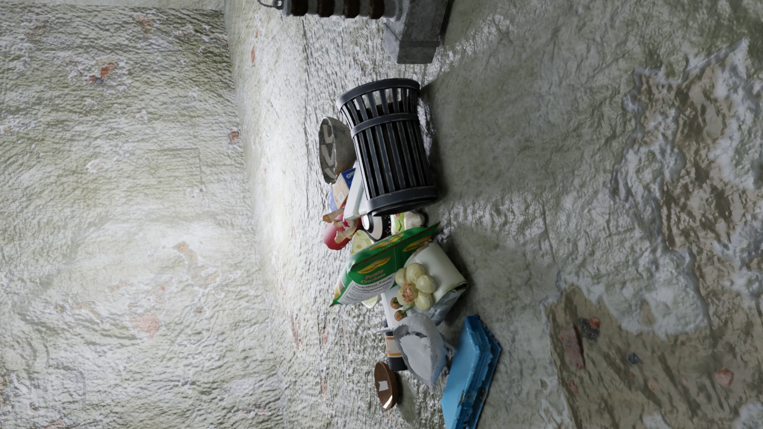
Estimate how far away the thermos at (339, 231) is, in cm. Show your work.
Edge pixels: (341, 208), (341, 249)
Real size across the view ≈ 10.8 cm
Size in the image = 249 − 208 = 41 px
Focal length ≈ 550 px
Distance = focal length × real size ÷ size in the image = 550 × 10.8 ÷ 41 = 144.9 cm
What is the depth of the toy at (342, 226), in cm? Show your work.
Edge pixels: (334, 235), (360, 222)
Real size across the view ≈ 7.1 cm
Size in the image = √((360 − 334)² + (235 − 222)²) = 29 px
Distance = focal length × real size ÷ size in the image = 550 × 7.1 ÷ 29 = 134.7 cm
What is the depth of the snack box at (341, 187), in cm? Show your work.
Edge pixels: (346, 170), (332, 211)
Real size across the view ≈ 11.3 cm
Size in the image = √((346 − 332)² + (211 − 170)²) = 43 px
Distance = focal length × real size ÷ size in the image = 550 × 11.3 ÷ 43 = 144.5 cm
